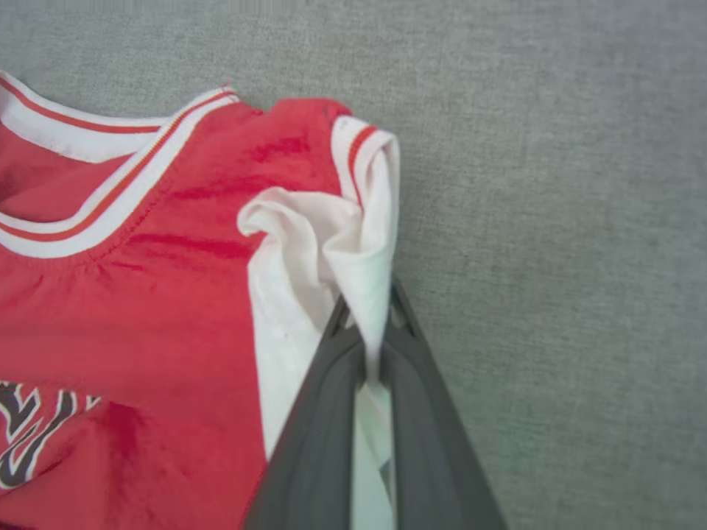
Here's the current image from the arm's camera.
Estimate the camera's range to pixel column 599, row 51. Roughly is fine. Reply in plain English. In camera coordinates, pixel column 599, row 51 has a depth of 12 centimeters.
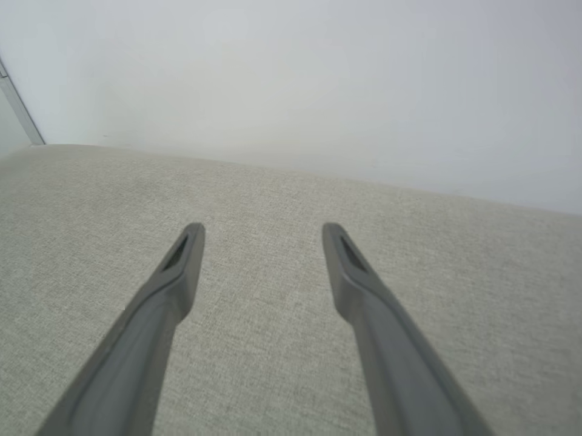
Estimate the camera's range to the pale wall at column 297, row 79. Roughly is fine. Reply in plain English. In camera coordinates, the pale wall at column 297, row 79 has a depth of 47 centimeters.
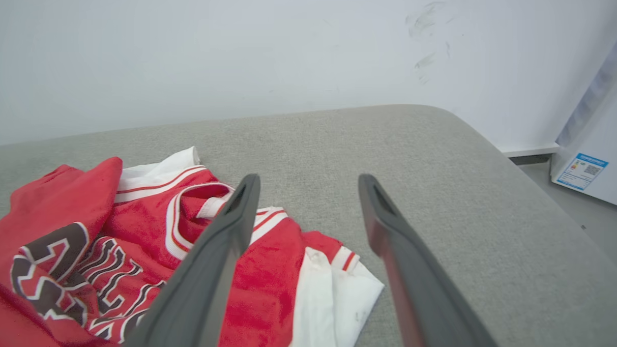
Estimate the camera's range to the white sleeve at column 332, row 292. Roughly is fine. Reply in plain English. In camera coordinates, the white sleeve at column 332, row 292 has a depth of 18 centimeters.
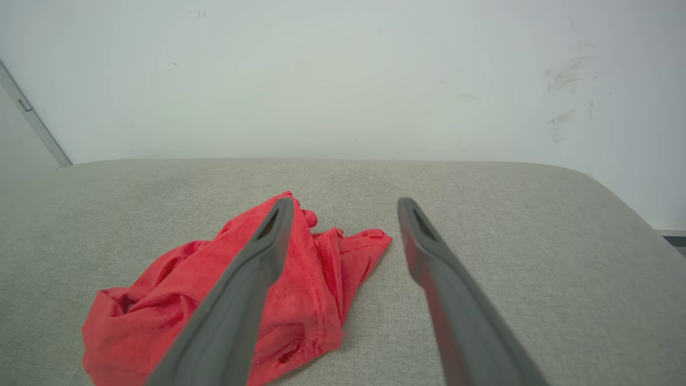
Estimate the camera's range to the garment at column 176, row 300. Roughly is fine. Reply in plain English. In camera coordinates, the garment at column 176, row 300 has a depth of 17 centimeters.
